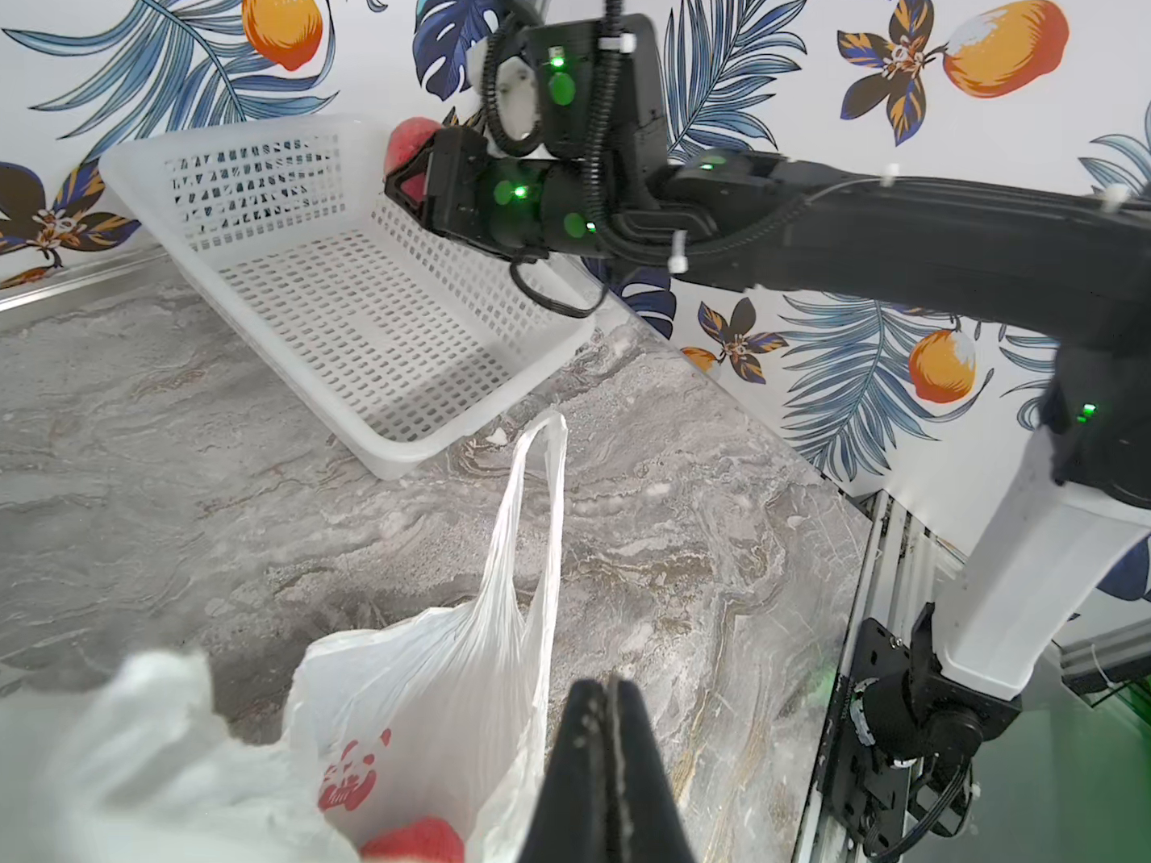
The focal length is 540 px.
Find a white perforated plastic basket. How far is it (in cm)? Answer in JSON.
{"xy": [393, 323], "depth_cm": 56.0}
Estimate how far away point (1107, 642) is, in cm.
65.1
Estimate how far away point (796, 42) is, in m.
0.570
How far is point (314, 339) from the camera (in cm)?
51.1
